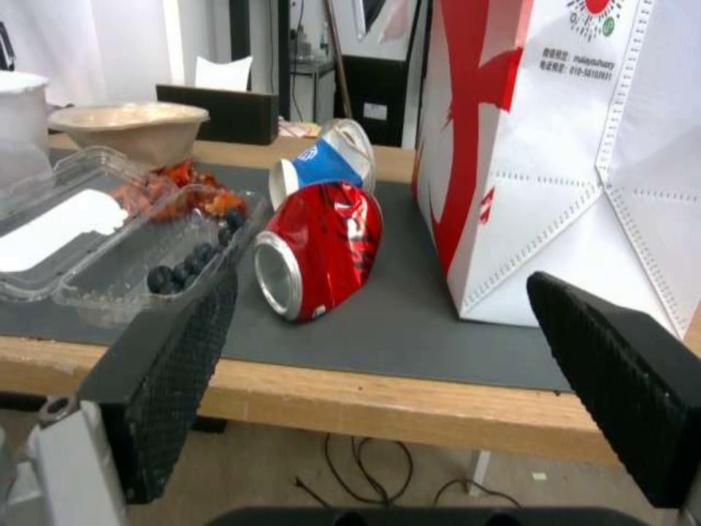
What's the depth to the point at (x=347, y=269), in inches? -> 12.4 inches
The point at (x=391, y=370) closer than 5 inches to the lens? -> no
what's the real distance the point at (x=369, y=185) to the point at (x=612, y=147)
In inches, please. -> 10.1 inches
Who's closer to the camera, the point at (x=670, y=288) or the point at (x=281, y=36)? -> the point at (x=670, y=288)
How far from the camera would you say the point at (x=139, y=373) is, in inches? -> 2.9 inches
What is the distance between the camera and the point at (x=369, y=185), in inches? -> 17.5 inches
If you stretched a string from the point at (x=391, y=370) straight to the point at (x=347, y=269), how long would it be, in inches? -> 3.4 inches
